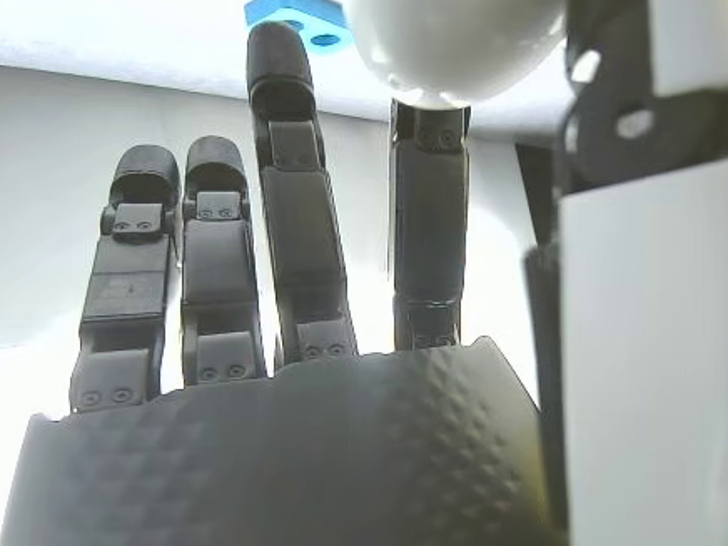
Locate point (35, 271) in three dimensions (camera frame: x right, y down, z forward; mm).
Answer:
(-179, 0, 310)

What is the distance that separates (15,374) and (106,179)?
0.12 m

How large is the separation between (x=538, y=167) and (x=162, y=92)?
0.37 m

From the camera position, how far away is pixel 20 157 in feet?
1.03

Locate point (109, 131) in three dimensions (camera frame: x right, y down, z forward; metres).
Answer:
(-0.148, -0.082, 0.338)

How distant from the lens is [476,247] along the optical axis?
0.50 meters

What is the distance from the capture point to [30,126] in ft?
1.05

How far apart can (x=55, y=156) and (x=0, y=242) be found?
0.06 meters

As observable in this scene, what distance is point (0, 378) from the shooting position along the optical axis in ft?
0.97

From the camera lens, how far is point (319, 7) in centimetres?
23.9

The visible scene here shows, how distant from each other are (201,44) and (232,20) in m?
0.03

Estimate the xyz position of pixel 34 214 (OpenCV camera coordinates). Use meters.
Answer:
(-0.179, -0.031, 0.314)

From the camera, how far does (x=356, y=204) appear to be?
1.355 ft

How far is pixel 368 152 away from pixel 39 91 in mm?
209

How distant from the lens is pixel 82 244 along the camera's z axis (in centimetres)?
32.3

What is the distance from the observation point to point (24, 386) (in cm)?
30.0

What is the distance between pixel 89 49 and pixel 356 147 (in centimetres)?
18.4

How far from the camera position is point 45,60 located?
30.5cm
